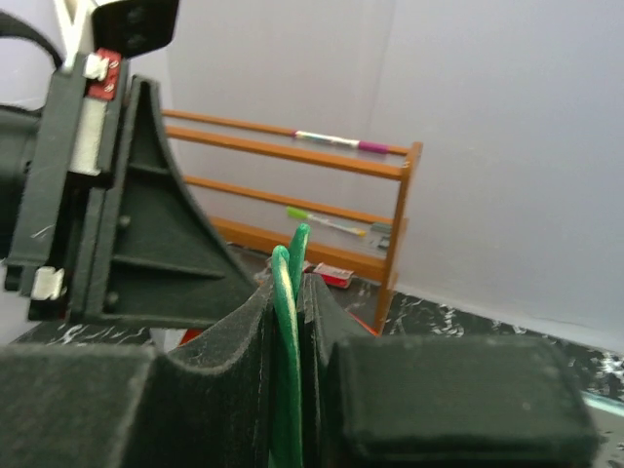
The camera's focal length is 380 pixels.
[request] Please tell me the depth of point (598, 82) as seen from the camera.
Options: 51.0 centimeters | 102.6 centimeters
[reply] 51.0 centimeters
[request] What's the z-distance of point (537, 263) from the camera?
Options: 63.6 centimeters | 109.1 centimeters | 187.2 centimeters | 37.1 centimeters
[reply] 63.6 centimeters
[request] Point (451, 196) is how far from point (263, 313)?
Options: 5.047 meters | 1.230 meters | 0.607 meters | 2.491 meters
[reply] 0.607 meters
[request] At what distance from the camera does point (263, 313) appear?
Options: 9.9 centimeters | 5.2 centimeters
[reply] 9.9 centimeters
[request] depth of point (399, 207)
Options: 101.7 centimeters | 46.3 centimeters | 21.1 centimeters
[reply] 46.3 centimeters
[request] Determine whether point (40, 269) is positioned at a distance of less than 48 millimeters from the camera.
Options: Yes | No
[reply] No
